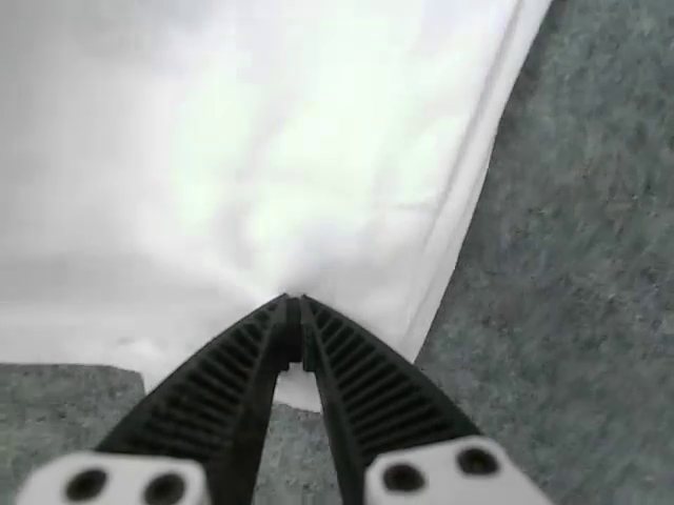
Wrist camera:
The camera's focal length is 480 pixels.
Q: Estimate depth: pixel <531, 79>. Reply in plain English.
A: The camera is 4.7 in from pixel <531, 79>.
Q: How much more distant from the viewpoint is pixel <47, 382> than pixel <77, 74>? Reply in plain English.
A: The gap is 0.9 in.
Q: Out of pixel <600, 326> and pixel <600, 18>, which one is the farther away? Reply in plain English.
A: pixel <600, 326>
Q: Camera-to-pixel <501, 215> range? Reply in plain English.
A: That's 5.1 in.
